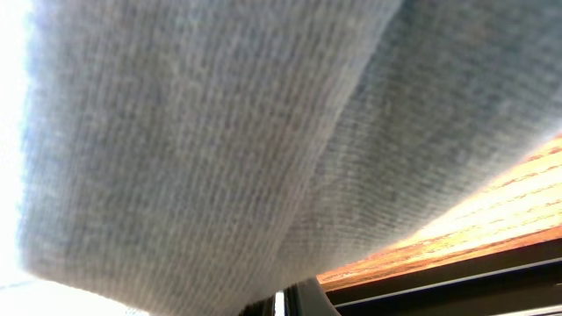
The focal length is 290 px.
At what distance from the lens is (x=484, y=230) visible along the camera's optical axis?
90 mm

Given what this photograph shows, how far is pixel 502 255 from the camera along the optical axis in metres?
0.10

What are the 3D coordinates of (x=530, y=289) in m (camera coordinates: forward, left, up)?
(0.096, -0.085, -0.044)

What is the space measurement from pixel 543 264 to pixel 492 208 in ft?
0.13

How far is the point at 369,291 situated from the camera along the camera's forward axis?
11.6 centimetres

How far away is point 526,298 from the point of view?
0.10 metres

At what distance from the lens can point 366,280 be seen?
115 mm

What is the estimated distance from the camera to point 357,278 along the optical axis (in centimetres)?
11.4

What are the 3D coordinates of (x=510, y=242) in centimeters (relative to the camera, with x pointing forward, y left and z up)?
(9.5, -7.7, -2.8)

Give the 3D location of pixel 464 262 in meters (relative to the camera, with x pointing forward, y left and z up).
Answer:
(0.104, -0.067, -0.038)

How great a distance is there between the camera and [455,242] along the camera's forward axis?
0.310 ft

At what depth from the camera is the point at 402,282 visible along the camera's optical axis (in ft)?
0.36

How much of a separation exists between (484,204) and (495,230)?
0.02 meters

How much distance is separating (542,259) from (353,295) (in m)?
0.07

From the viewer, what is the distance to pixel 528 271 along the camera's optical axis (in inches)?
3.87
